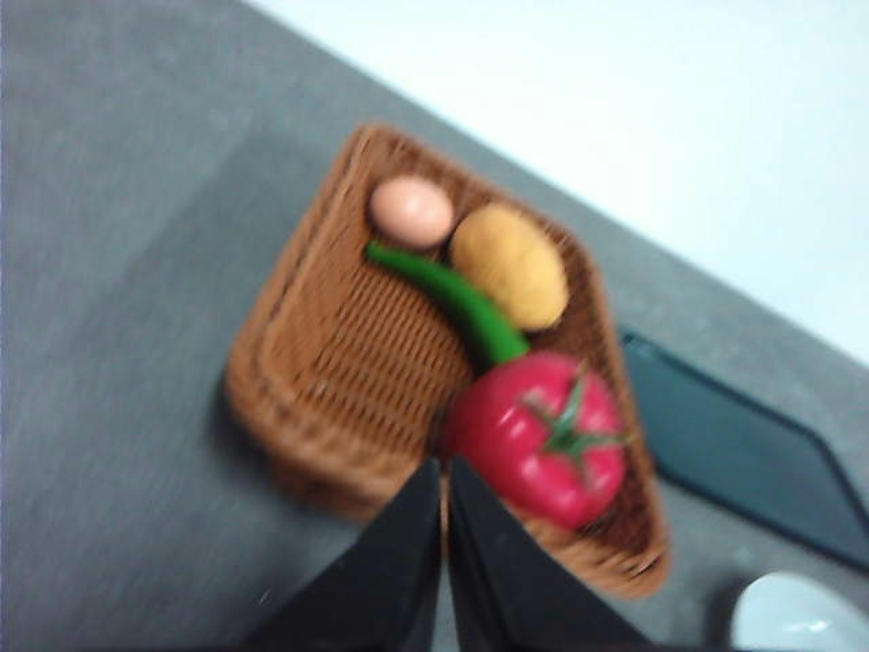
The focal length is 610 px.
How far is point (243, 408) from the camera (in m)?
0.202
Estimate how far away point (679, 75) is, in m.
0.661
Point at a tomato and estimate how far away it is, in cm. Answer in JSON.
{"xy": [535, 424], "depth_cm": 25.2}
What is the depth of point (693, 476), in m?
0.429
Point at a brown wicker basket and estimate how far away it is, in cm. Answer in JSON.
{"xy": [348, 367], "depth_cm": 31.3}
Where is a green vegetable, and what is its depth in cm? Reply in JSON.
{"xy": [486, 332], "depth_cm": 35.6}
